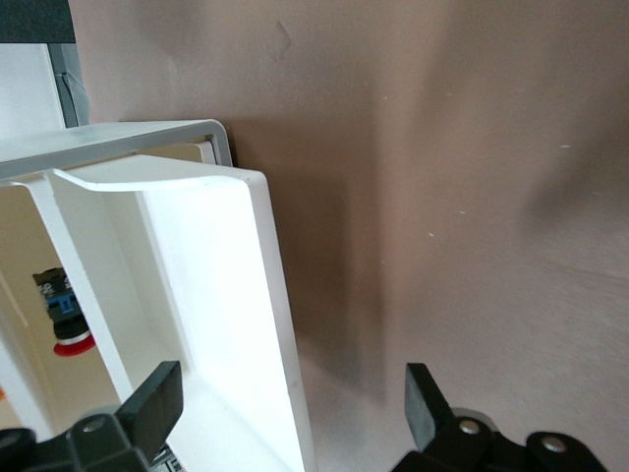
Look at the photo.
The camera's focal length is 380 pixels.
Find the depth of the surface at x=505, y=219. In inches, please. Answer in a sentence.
The distance between the lens and the surface at x=505, y=219 is 7.6 in.

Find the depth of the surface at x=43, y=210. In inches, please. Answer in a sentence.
The distance between the lens and the surface at x=43, y=210 is 10.8 in.

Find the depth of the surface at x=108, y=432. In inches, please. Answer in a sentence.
The distance between the lens and the surface at x=108, y=432 is 4.1 in.

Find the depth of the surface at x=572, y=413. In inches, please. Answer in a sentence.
The distance between the lens and the surface at x=572, y=413 is 7.9 in.

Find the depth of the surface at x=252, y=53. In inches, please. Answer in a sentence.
The distance between the lens and the surface at x=252, y=53 is 11.7 in.

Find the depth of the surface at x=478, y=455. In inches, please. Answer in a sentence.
The distance between the lens and the surface at x=478, y=455 is 3.7 in.

